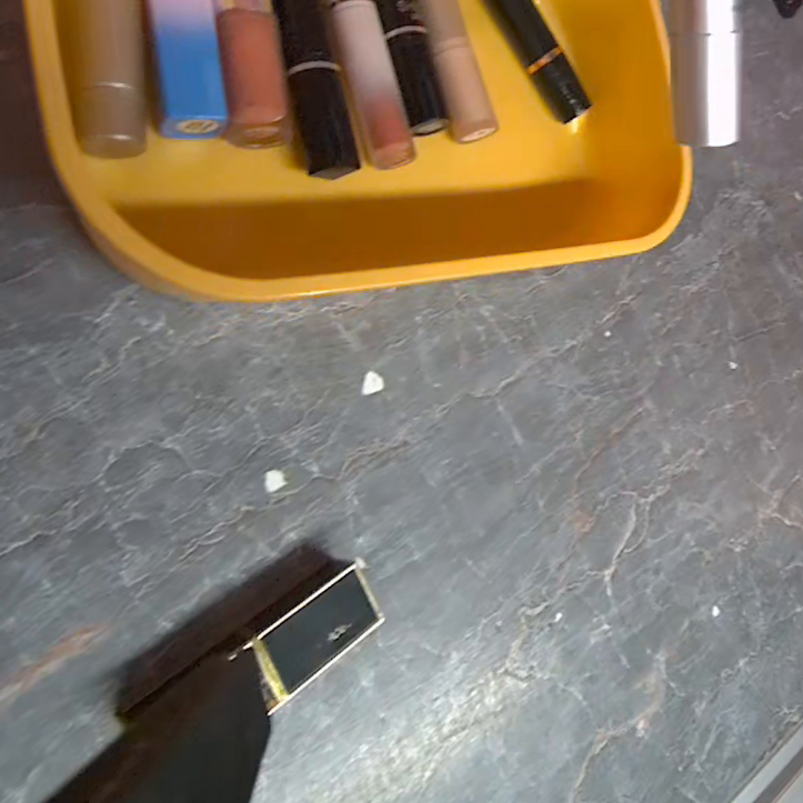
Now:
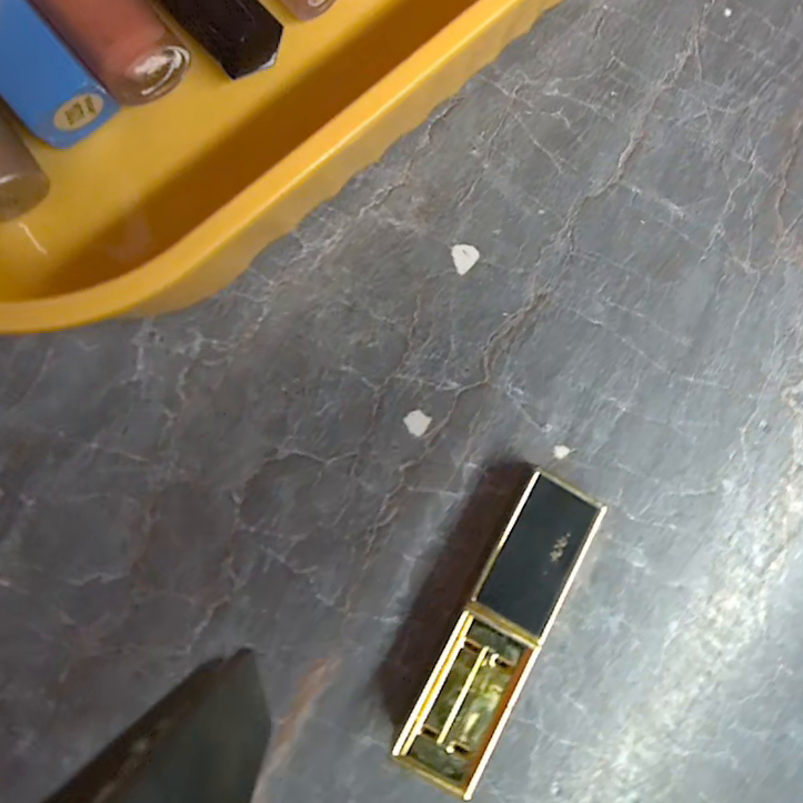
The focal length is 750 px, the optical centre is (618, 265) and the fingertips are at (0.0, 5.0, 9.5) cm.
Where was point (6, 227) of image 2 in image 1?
[96, 161]
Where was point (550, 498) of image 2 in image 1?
[351, 591]
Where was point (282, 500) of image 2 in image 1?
[143, 480]
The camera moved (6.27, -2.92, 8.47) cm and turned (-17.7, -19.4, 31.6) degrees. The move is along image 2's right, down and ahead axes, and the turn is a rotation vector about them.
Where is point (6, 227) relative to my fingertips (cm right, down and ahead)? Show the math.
Same point in image 1: (96, 161)
Lens distortion: small
Corrected for the turn = (96, 161) rotated by (17.7, 19.4, -31.6) degrees = (353, 155)
Disparity in x = 353 − 6 = 347 px
Pixels from centre = 353 − 618 = -265 px
Depth = (focal length × move right − pixels from centre × move ahead) / disparity = (750 × 6.27 − (-265) × 8.47) / 347 = (4702.5 − (-2244.55)) / 347 = 6947.05 / 347 = 20.0 cm
Right of the camera = (x − centre x) × depth / focal length = (6 − 618) × 20.0 / 750 = -16.3 cm
Down from the camera = (y − centre y) × depth / focal length = (227 − 265) × 20.0 / 750 = -1.0 cm
Offset = (right, down, depth) − fingertips = (-16.3, -1.0, 20.0) − (0.0, 5.0, 9.5) = (-16.3, -6.0, 10.5) cm
Between the fingers? no
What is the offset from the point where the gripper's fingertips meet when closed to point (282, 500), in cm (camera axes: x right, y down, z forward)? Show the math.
Same point in image 1: (143, 480)
Lens distortion: small
Corrected for the turn = (143, 480) rotated by (17.7, 19.4, -31.6) degrees = (544, 357)
Disparity in x = 544 − 282 = 262 px
Pixels from centre = 544 − 618 = -74 px
Depth = (focal length × move right − pixels from centre × move ahead) / disparity = (750 × 6.27 − (-74) × 8.47) / 262 = (4702.5 − (-626.78)) / 262 = 5329.28 / 262 = 20.3 cm
Right of the camera ≈ -9.1 cm
Down from the camera ≈ 5.9 cm
Offset = (right, down, depth) − fingertips = (-9.1, 5.9, 20.3) − (0.0, 5.0, 9.5) = (-9.1, 0.9, 10.8) cm
Between the fingers? no
